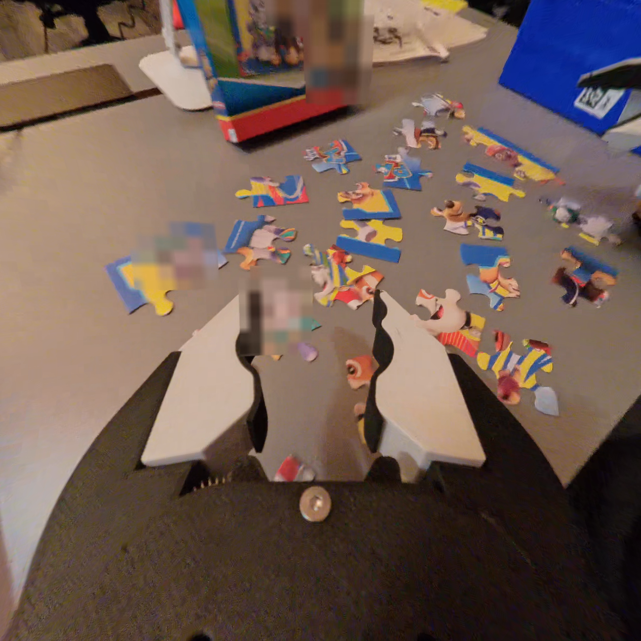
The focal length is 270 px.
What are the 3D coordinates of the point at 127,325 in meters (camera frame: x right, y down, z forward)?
(-0.150, 0.004, 0.209)

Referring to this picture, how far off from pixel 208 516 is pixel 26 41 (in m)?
3.255

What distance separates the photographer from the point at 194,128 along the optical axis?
328 mm

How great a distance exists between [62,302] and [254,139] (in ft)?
0.864

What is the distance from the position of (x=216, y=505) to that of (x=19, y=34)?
3392 mm

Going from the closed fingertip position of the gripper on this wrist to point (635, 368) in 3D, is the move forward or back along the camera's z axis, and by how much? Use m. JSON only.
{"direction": "forward", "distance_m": 0.059}

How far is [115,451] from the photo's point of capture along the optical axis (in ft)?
0.204

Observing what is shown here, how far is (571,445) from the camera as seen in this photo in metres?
0.184

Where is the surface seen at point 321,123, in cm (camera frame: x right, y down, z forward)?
(0.2, -25.4, 34.6)

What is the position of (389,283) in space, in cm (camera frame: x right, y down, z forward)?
(6.1, -3.2, 23.9)

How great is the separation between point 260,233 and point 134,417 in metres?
0.216

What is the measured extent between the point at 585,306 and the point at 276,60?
379 millimetres

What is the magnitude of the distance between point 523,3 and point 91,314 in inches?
121.00

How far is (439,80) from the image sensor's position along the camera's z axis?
411 mm

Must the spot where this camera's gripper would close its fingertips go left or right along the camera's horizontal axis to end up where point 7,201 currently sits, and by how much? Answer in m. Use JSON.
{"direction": "left", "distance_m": 0.302}

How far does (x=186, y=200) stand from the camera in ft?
0.896

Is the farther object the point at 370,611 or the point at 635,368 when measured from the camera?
the point at 635,368

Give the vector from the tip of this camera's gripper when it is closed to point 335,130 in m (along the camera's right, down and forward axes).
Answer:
(0.018, -0.226, 0.187)

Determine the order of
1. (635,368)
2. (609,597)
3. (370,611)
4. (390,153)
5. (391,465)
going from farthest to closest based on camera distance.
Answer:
(390,153), (635,368), (609,597), (391,465), (370,611)

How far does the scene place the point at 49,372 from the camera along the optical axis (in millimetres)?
190

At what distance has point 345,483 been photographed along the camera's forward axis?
0.054 metres

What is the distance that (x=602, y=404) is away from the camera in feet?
0.647

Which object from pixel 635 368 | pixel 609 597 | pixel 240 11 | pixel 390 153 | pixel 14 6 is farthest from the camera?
pixel 14 6

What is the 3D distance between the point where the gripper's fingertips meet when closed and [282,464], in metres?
0.110

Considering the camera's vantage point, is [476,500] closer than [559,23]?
Yes

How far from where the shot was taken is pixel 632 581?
0.166m

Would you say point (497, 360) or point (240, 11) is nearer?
point (497, 360)
